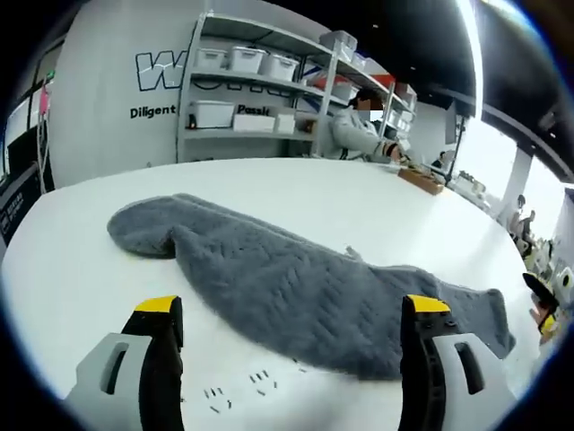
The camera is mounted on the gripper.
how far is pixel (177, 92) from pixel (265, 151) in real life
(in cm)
That's roughly 143.0 centimeters.

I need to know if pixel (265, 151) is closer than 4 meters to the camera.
yes

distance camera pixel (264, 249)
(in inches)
It's about 9.7 inches away.

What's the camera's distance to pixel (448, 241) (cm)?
It's about 38.4 centimeters away.

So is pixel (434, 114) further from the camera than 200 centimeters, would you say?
yes

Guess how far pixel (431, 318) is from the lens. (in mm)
About 65 millimeters.

